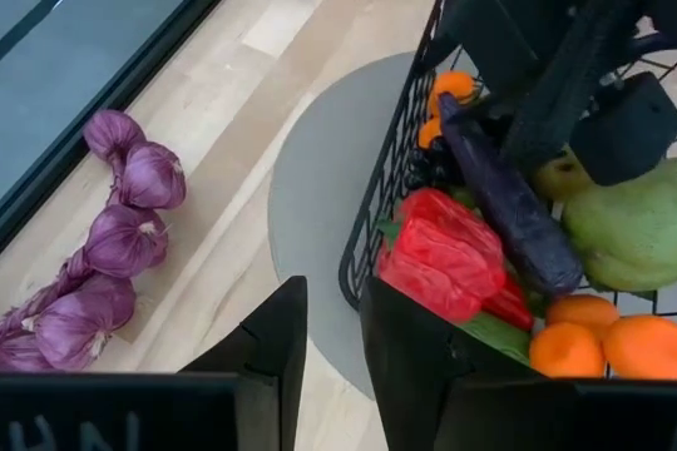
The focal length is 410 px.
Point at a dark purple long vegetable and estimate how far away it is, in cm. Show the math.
Pixel: (548, 271)
Opposite edges: (441, 120), (570, 290)
Span in pixels = √((570 - 441)² + (290 - 120)²) = 213 px
True span ≈ 13.3 cm
Distance from the camera = focal length · true span / span in pixels = 410 · 13.3 / 213 = 25.6 cm
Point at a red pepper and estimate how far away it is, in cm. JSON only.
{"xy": [441, 264], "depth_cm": 24.9}
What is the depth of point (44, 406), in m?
0.03
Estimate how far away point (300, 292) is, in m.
0.09
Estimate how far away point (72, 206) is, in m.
0.37
